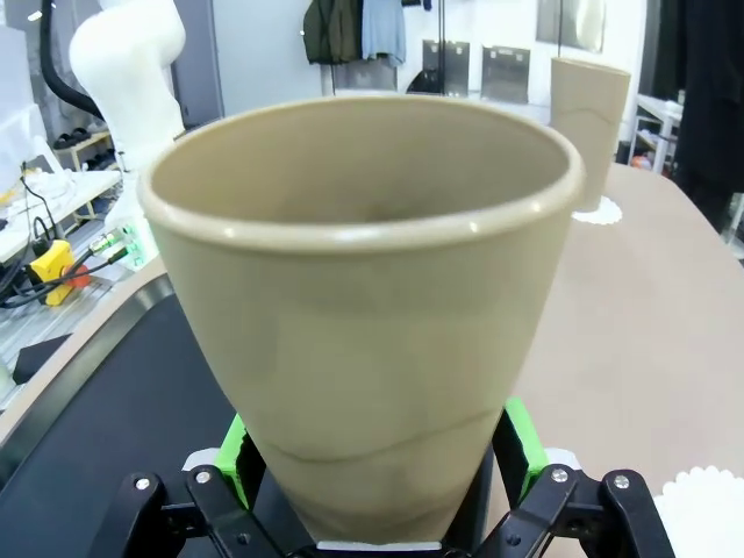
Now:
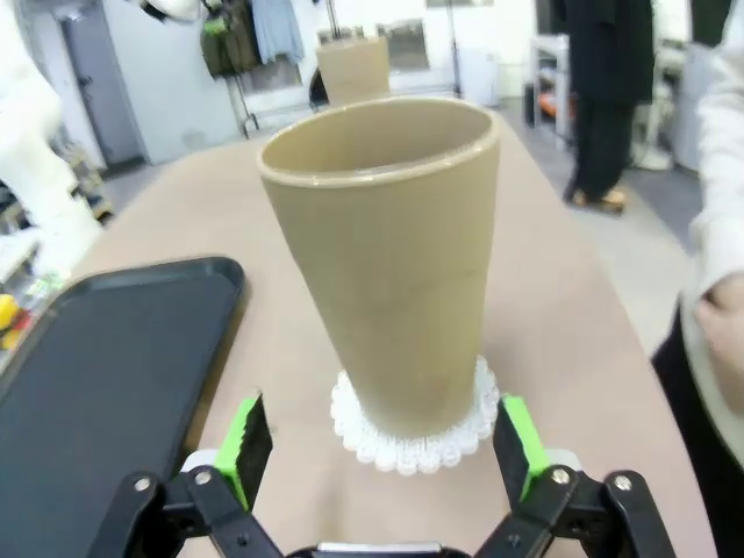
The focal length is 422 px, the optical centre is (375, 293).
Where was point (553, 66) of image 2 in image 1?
[655, 130]
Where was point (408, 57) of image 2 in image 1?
[506, 86]
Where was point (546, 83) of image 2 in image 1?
[645, 145]
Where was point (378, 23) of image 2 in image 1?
[484, 45]
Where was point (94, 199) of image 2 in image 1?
hidden
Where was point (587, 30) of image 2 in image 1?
[706, 103]
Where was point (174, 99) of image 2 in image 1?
[265, 74]
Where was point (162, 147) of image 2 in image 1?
hidden
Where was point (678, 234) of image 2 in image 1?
out of view
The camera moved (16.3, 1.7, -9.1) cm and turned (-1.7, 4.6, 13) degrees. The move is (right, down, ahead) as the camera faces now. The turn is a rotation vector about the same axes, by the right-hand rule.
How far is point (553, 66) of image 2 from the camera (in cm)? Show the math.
In image 1: (655, 130)
Lens distortion: too large to triangulate
Estimated depth ~ 256.2 cm
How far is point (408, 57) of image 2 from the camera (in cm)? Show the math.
In image 1: (506, 86)
Lens distortion: too large to triangulate
Estimated depth ~ 335.4 cm
